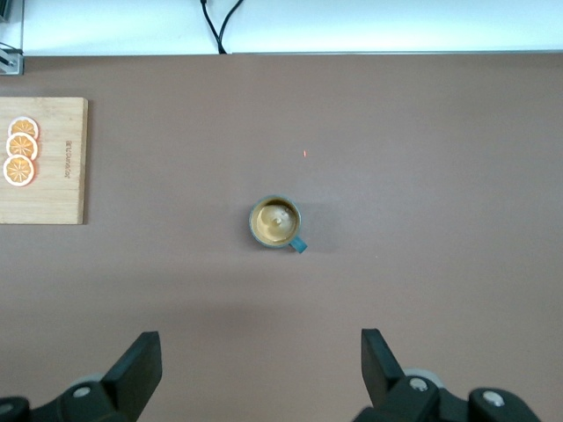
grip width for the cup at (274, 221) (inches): 4
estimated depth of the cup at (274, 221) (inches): 24
